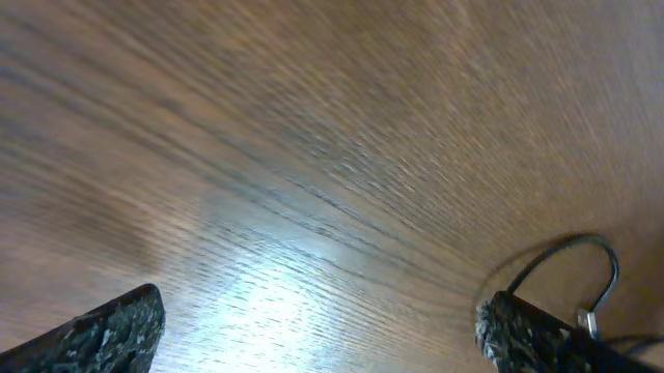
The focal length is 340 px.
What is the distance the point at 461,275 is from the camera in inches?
6.46

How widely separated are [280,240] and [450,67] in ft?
0.268

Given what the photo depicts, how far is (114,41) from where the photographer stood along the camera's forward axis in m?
0.076

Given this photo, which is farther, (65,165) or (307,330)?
(307,330)

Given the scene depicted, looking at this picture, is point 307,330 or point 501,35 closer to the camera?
point 501,35

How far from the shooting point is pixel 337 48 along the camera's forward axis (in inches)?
3.75

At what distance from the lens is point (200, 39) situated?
0.269ft

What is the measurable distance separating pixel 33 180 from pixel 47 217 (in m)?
0.010

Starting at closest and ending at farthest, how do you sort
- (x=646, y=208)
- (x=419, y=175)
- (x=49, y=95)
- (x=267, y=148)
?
1. (x=49, y=95)
2. (x=267, y=148)
3. (x=419, y=175)
4. (x=646, y=208)

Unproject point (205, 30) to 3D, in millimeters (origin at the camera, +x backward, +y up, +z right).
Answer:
(-82, 38, -31)

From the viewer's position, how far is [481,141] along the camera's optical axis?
13.1 centimetres

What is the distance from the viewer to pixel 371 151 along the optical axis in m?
0.114

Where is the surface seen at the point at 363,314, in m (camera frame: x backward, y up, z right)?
(-0.149, -0.057, 0.014)

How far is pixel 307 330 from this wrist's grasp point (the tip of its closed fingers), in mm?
52

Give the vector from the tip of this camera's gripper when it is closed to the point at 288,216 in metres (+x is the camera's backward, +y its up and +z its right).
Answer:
(-0.018, 0.024, -0.014)

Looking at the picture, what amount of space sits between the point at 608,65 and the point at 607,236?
11.5 centimetres

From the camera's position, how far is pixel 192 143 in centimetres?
9.2

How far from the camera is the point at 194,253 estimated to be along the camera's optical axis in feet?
0.347

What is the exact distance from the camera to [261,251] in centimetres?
11.5

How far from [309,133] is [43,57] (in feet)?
0.213

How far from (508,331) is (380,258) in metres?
0.059

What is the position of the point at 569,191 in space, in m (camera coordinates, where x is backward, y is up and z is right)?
(-0.168, -0.002, 0.119)

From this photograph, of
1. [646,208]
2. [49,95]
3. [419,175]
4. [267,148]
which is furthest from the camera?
[646,208]

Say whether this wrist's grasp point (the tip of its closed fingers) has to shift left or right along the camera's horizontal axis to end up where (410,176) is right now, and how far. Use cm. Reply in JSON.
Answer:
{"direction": "right", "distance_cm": 3.0}

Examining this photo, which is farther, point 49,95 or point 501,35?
point 501,35

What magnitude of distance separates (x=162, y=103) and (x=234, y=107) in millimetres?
18

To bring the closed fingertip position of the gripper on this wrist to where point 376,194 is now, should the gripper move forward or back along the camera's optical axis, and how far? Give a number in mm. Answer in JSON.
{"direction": "forward", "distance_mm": 28}
